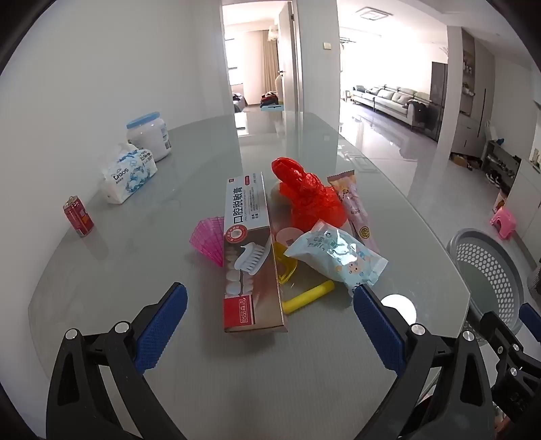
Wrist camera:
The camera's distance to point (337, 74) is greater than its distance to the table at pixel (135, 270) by 145 centimetres.
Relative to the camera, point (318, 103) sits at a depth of 197 centimetres.
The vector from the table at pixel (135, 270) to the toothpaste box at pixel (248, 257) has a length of 20 centimetres.
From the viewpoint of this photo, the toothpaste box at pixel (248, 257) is 20 centimetres away.
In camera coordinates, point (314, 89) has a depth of 185 centimetres.
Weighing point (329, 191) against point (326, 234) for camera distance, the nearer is point (326, 234).
